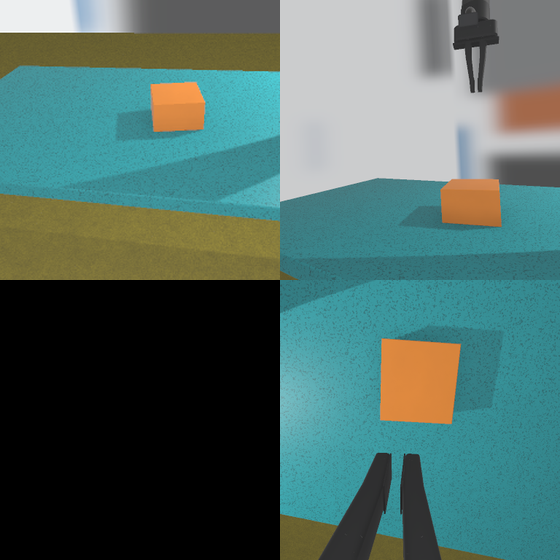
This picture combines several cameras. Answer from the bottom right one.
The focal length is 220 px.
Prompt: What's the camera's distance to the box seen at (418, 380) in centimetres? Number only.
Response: 33.1

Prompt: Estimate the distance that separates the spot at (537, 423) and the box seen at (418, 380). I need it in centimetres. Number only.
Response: 26.8

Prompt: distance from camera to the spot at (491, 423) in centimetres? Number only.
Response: 43.1

